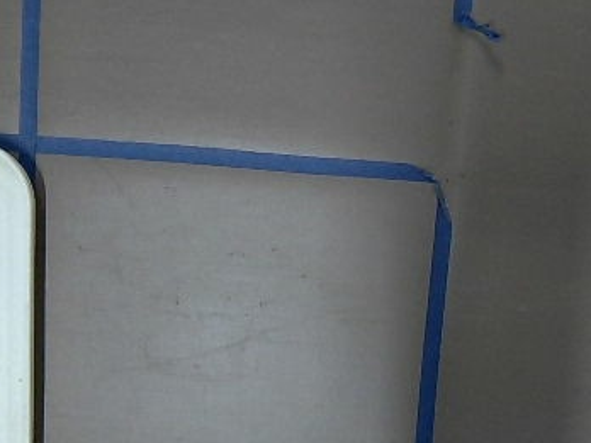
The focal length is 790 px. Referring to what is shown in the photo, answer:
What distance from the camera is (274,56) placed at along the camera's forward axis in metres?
0.446

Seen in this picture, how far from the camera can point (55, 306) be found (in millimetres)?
477

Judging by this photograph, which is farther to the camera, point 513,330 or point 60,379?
point 60,379

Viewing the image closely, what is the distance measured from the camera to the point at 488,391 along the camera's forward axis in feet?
1.483

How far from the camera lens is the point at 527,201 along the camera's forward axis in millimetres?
437

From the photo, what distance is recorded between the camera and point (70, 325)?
477 millimetres

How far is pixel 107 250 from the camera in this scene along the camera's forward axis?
47.0 cm

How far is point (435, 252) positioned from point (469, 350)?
62 millimetres

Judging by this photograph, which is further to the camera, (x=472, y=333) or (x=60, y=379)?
(x=60, y=379)

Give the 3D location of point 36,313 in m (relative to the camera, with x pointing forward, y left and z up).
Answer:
(0.479, 0.150, -0.054)

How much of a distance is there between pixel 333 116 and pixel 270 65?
0.045 m

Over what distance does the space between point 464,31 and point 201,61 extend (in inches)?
5.83

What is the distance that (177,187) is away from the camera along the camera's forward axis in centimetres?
46.1

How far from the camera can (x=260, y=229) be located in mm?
458

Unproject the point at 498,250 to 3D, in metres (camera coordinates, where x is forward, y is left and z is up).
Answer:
(0.442, -0.116, -0.017)

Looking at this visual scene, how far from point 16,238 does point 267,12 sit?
0.634ft

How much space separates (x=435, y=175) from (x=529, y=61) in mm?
82

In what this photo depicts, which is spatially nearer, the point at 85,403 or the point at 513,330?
the point at 513,330

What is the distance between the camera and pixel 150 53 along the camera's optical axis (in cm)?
45.4

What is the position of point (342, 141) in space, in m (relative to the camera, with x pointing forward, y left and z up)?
(0.447, -0.027, 0.045)

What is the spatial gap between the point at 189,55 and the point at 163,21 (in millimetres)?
23
